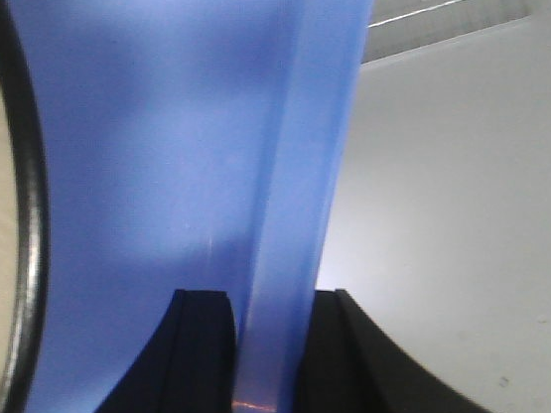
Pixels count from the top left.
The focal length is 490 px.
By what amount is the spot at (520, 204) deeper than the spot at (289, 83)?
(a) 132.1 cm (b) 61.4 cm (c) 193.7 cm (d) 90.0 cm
(d)
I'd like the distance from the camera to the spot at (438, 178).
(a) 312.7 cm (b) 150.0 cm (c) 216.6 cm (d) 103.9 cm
(d)
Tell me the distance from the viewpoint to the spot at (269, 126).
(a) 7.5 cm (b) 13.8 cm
(b)
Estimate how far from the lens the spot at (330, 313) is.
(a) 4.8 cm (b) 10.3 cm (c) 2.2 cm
(b)
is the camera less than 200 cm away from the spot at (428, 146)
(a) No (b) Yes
(b)
